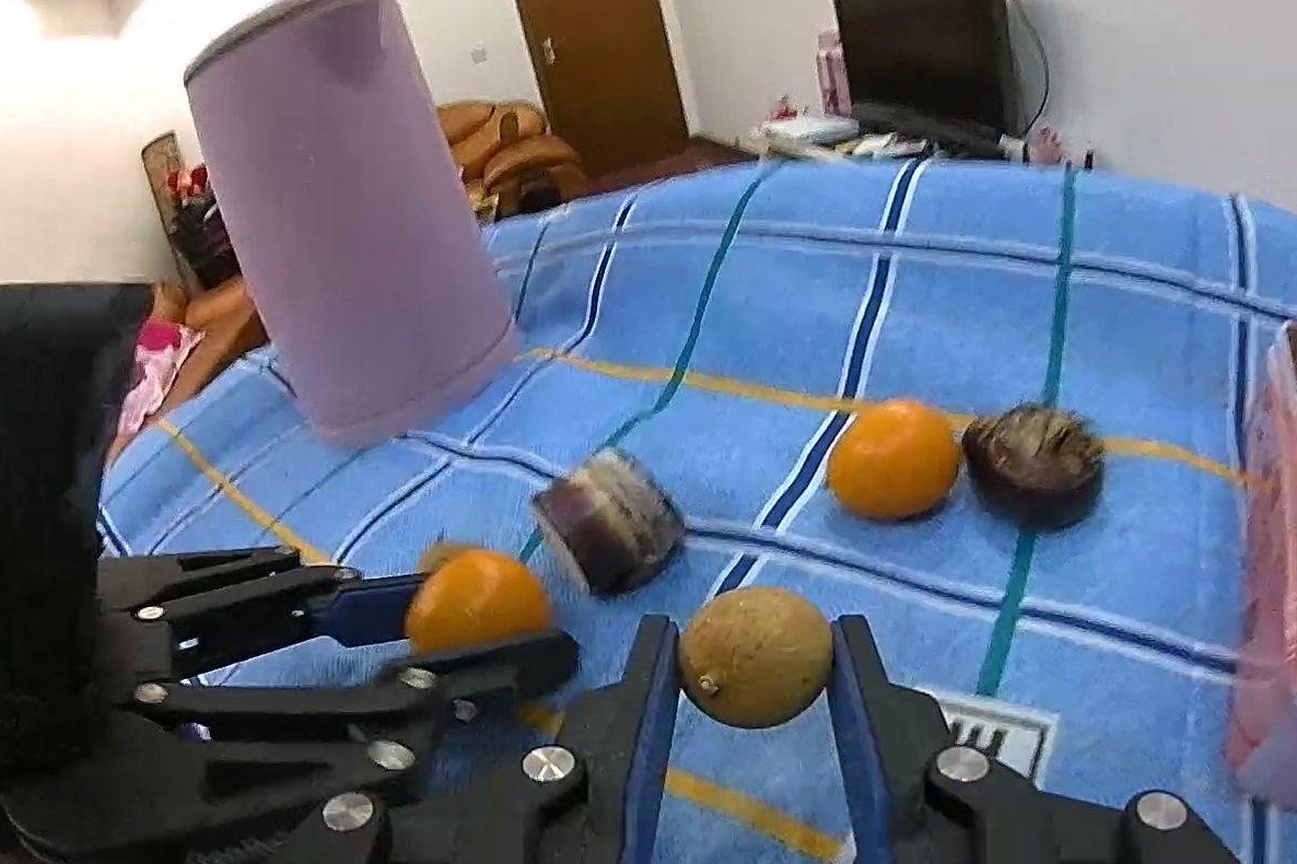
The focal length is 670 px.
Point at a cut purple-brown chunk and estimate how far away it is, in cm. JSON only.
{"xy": [609, 520], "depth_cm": 19.3}
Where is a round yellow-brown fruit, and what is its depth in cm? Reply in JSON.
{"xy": [757, 658], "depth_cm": 10.6}
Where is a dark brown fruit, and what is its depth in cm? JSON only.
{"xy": [1036, 465], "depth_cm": 18.6}
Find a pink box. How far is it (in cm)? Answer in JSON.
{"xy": [1276, 585], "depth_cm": 12.4}
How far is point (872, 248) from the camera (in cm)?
28.4
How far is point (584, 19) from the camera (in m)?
3.44
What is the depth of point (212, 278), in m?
2.55
